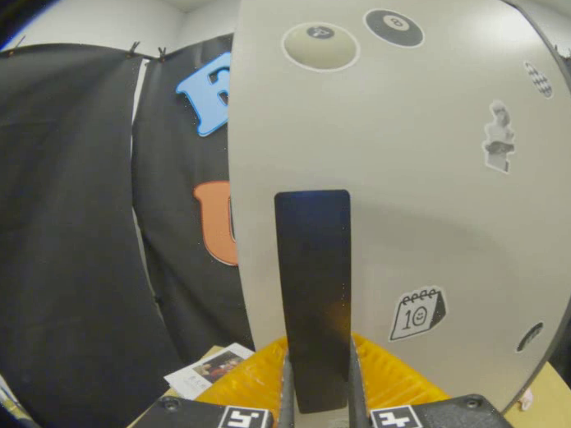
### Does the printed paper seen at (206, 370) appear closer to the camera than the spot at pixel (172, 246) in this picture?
Yes.

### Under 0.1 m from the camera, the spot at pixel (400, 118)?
No.

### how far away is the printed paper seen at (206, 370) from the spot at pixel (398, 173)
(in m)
0.679

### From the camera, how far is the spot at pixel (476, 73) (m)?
0.138

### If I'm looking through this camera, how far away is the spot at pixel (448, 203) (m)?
0.153

